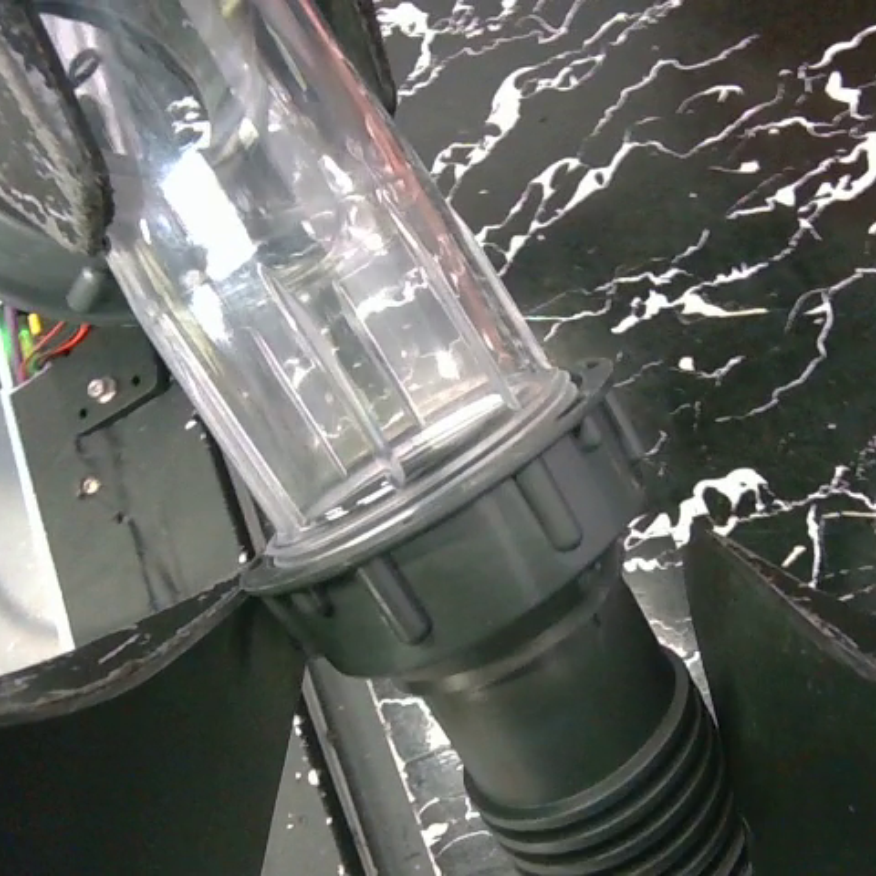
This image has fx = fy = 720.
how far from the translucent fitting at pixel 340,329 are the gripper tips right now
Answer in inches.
~2.8 in
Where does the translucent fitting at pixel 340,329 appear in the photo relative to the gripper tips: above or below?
above
